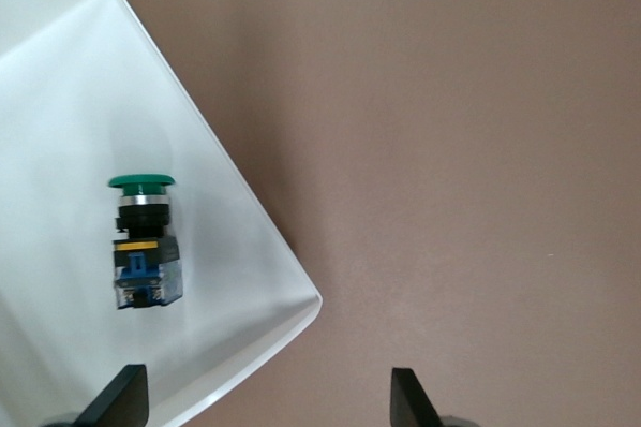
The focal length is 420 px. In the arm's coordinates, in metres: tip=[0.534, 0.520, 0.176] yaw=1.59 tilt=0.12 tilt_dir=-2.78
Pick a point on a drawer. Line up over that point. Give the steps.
Drawer: at (51, 106)
Where the gripper would land: (287, 327)
Gap right in the picture ≈ -0.153 m
Gap up in the picture ≈ 0.141 m
Picture right, in the arm's axes = (cos(yaw), sin(yaw)) = (cos(1.59), sin(1.59)) = (-0.019, 1.000)
Picture up, in the arm's axes = (-sin(yaw), cos(yaw)) = (-1.000, -0.019)
Move = gap right × picture right + gap up × picture up = -0.153 × (-0.019, 1.000) + 0.141 × (-1.000, -0.019) = (-0.138, -0.156) m
Goal = tip + move = (0.534, 0.520) + (-0.138, -0.156) = (0.396, 0.364) m
Distance to move = √((-0.138)² + (-0.156)²) = 0.208 m
Lined up before the move (within 0.02 m)? 0.208 ≥ 0.02, so no
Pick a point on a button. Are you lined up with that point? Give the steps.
Button: at (144, 243)
Where the gripper would land: (287, 327)
Gap right in the picture ≈ -0.078 m
Gap up in the picture ≈ 0.053 m
Picture right, in the arm's axes = (cos(yaw), sin(yaw)) = (cos(1.59), sin(1.59)) = (-0.019, 1.000)
Picture up, in the arm's axes = (-sin(yaw), cos(yaw)) = (-1.000, -0.019)
Move = gap right × picture right + gap up × picture up = -0.078 × (-0.019, 1.000) + 0.053 × (-1.000, -0.019) = (-0.052, -0.079) m
Goal = tip + move = (0.534, 0.520) + (-0.052, -0.079) = (0.482, 0.441) m
Distance to move = √((-0.052)² + (-0.079)²) = 0.095 m
Lined up (within 0.02 m)? 0.095 ≥ 0.02, so no
